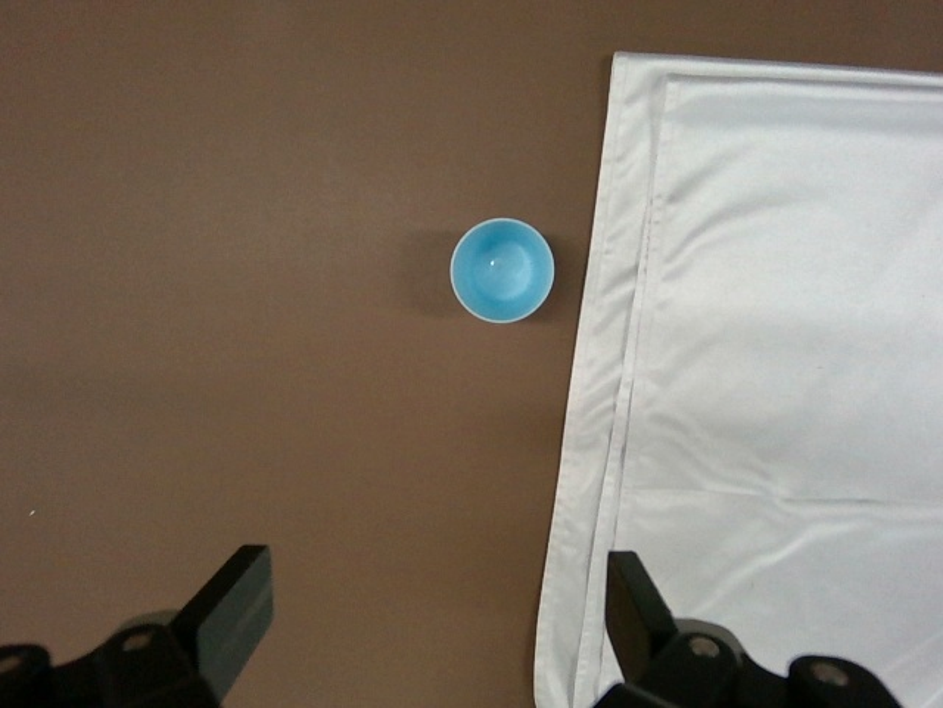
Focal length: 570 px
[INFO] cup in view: Yes
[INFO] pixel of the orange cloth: Can't see any orange cloth
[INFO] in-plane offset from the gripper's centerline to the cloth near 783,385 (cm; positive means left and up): (-28.3, 1.0)
